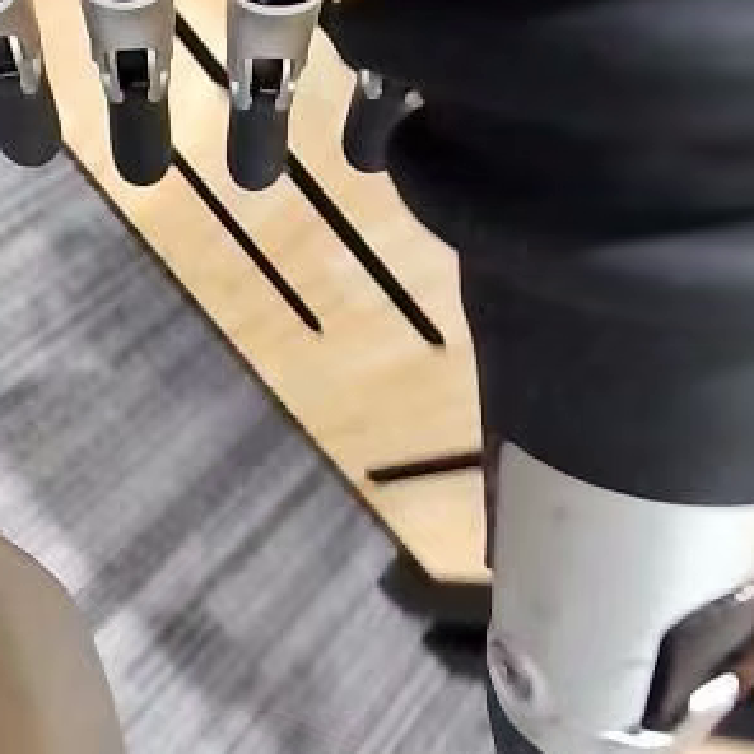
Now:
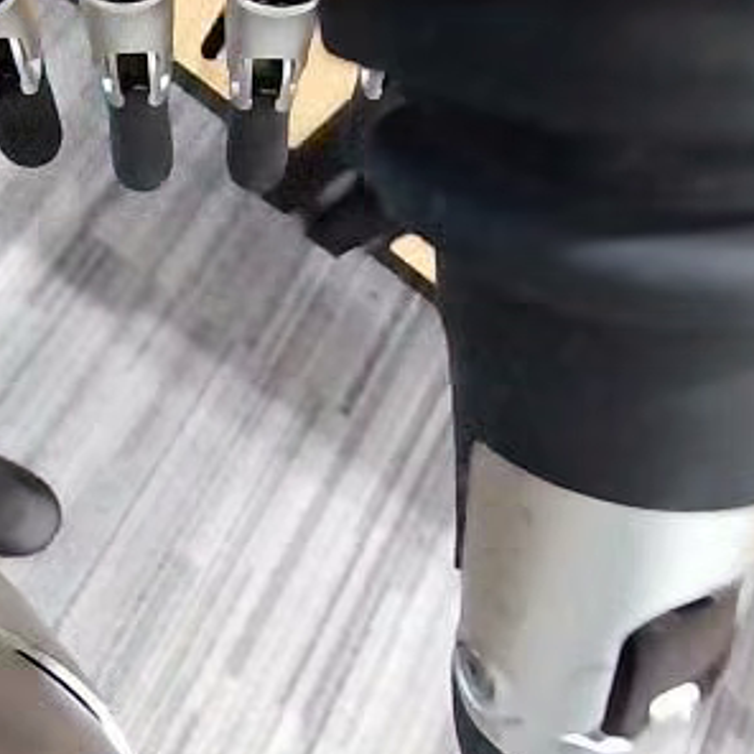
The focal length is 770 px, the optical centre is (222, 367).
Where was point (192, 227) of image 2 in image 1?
[333, 587]
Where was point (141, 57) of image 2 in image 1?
on the gripper
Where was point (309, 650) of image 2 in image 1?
out of view
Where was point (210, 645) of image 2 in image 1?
out of view
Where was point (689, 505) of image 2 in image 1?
on the gripper
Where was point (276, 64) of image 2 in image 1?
on the gripper
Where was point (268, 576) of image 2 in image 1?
out of view
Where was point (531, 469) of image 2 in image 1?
on the gripper
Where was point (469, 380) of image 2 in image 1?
on the gripper
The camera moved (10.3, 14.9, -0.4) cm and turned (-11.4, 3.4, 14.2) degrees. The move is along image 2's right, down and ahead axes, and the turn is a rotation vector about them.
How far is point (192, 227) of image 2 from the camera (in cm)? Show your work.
Same point in image 1: (333, 587)
Lens distortion: small
With the camera's turn undone = (333, 587) rotated by (11.4, -3.4, -14.2) degrees = (314, 402)
Shift in y = 402 - 227 = 175 px
Pixels from centre = 402 - 367 = 35 px
Depth = (focal length * move down - pixels from centre * move ahead) / shift = (770 * 14.9 - 35 * (-0.4)) / 175 = (11473 - (-14)) / 175 = 11487 / 175 = 65.6 cm
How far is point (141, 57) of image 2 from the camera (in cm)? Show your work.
Same point in image 1: it moves with the camera, so can't triangulate
Estimated depth ~ 15.7 cm
